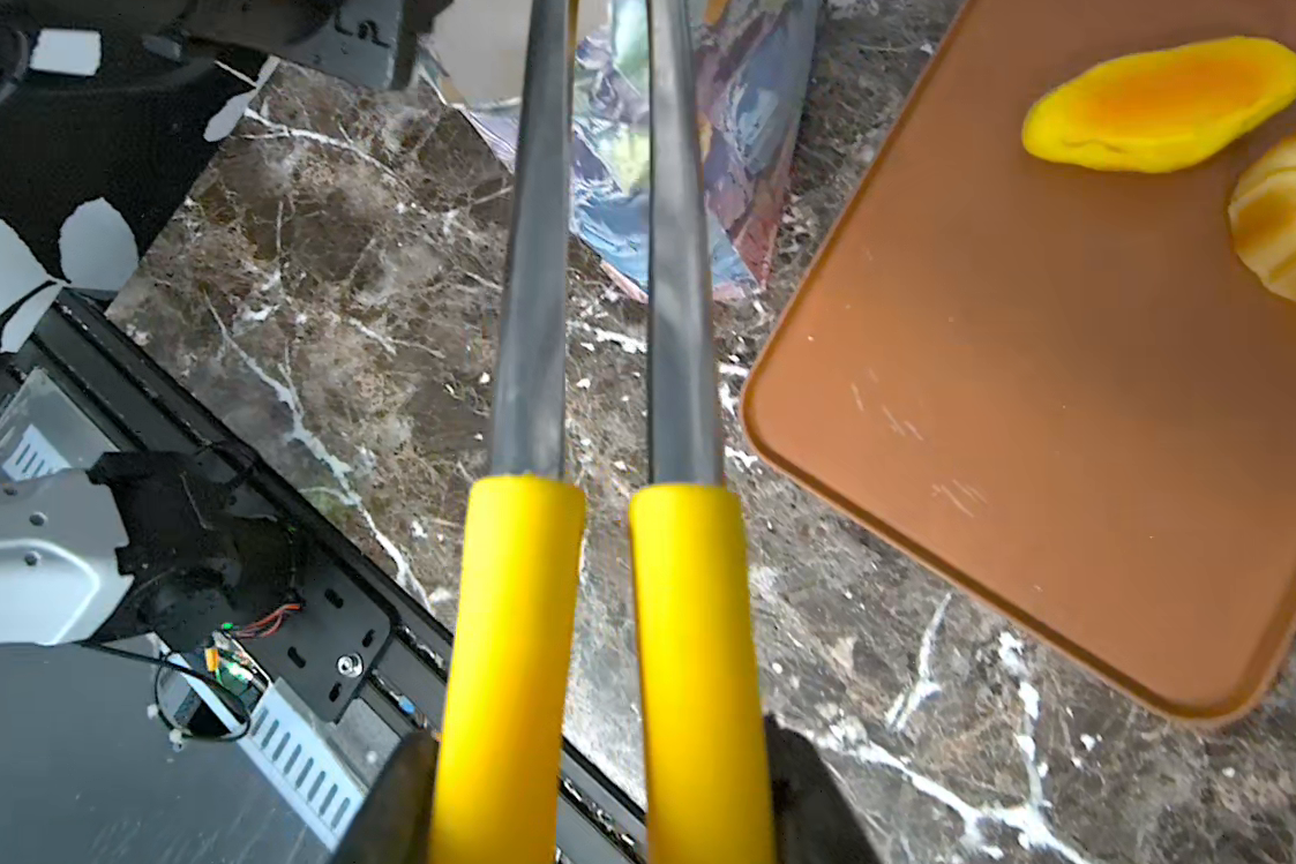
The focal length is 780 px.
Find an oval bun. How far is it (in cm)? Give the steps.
Pixel: (1160, 104)
Endpoints: (1154, 51), (1177, 171)
Size in pixels = √((1177 − 1154)² + (171 − 51)²) = 122 px
Real size ≈ 6.2 cm
Depth = focal length × real size ÷ size in pixels = 780 × 6.2 ÷ 122 = 39.6 cm
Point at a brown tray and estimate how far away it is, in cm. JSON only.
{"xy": [1054, 423], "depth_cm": 41.1}
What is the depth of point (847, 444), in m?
0.437
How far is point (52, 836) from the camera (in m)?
0.504
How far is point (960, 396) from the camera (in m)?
0.427
